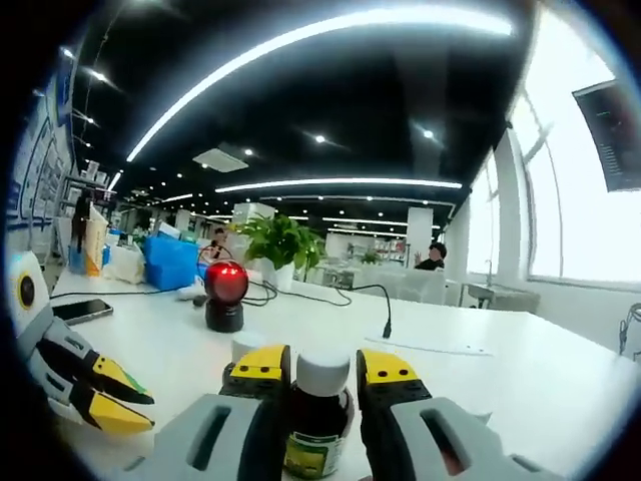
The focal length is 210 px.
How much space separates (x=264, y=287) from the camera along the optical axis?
0.840m

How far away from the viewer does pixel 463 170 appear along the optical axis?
10.562ft

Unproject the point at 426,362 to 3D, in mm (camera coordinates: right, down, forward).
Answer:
(175, 211, 314)

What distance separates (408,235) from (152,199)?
7.343 meters

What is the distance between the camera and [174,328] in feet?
0.952

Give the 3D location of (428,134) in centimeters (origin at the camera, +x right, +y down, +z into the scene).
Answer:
(146.7, -166.1, 258.9)

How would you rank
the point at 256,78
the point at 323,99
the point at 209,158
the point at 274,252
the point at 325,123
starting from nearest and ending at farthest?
the point at 274,252, the point at 256,78, the point at 323,99, the point at 325,123, the point at 209,158

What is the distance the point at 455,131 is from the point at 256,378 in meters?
3.439

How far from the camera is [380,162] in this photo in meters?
3.516

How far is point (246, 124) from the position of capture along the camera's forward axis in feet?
8.837

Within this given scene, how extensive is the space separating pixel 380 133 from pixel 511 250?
2400 millimetres

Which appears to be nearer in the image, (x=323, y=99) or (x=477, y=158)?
(x=323, y=99)

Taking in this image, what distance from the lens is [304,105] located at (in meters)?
2.346

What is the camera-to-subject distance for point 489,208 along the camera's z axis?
2599 millimetres

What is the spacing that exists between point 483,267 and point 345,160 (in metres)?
2.949

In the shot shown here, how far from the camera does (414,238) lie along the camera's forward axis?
15.455 feet

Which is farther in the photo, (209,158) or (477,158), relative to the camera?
(209,158)
